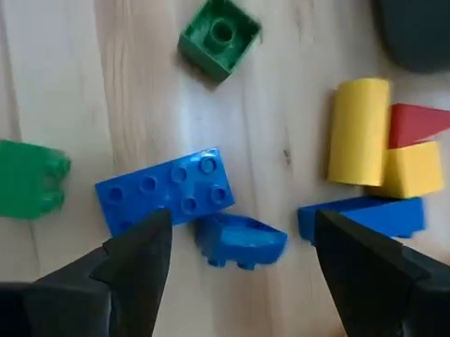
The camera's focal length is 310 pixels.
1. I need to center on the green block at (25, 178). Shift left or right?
Left
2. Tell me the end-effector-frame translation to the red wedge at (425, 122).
Right: 10.8 cm, then up: 2.2 cm, then forward: 7.3 cm
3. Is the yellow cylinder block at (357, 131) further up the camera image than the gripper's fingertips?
Yes
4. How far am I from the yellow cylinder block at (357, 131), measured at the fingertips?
10.3 cm
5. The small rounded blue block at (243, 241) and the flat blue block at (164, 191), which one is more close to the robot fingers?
The small rounded blue block
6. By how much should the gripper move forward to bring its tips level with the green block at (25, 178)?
1.9 cm
